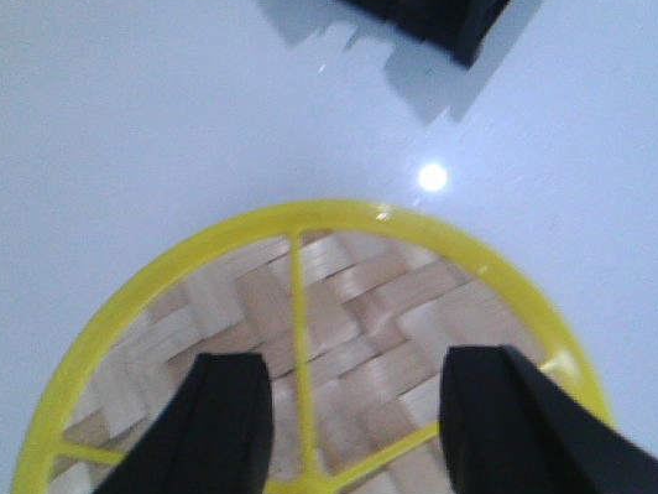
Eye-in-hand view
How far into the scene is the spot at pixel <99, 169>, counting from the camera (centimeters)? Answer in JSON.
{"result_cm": 41.2}

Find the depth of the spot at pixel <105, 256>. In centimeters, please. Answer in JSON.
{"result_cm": 39.3}

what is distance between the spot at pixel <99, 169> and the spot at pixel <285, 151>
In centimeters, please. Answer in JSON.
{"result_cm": 12.4}

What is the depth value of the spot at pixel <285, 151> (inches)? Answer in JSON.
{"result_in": 16.2}

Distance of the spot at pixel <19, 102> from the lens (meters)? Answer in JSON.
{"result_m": 0.428}

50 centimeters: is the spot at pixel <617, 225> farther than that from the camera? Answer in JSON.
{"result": false}

